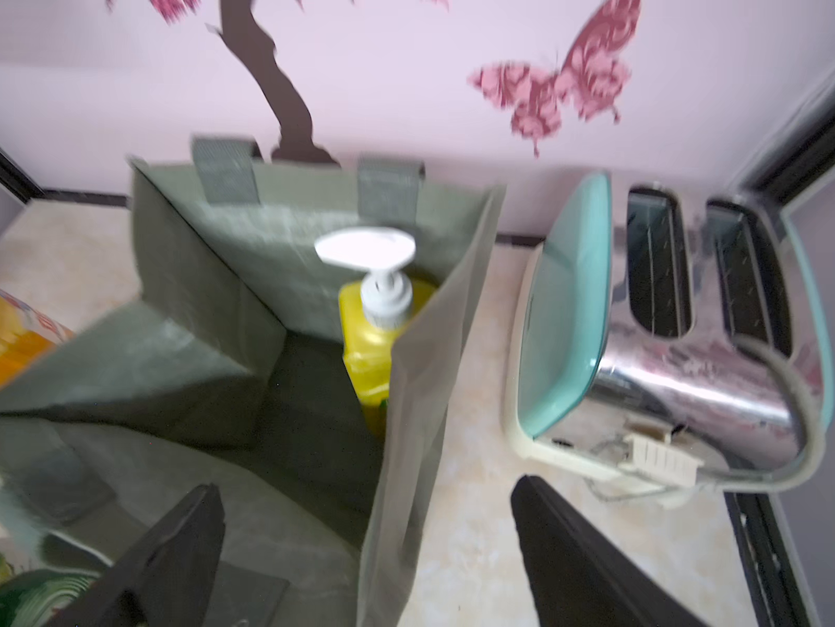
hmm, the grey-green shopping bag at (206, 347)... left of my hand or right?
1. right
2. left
2.
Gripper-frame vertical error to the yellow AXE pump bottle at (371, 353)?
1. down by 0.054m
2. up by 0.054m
1.
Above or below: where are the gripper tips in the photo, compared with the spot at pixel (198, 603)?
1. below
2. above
2.
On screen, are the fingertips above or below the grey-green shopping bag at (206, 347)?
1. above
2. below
2.
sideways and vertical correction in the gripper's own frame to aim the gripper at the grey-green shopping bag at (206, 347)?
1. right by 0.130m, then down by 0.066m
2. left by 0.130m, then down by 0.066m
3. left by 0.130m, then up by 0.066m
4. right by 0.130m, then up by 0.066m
2.
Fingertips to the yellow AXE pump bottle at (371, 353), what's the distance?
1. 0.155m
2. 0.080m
1.
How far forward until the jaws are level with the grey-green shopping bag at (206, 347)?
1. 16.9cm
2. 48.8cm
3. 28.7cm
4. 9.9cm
1.
